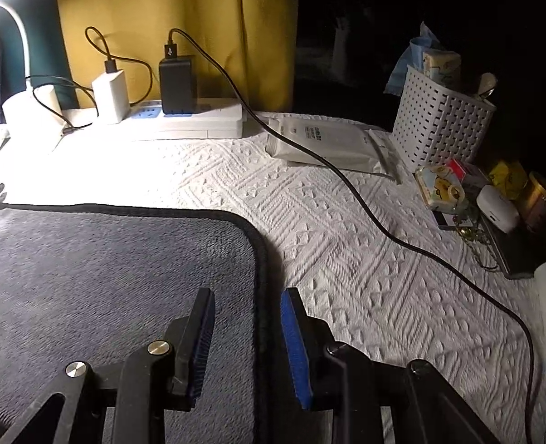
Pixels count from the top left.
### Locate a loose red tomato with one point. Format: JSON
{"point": null}

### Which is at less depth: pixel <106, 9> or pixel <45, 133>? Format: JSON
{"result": "pixel <106, 9>"}

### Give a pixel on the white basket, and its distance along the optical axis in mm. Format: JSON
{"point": [442, 125], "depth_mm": 260}

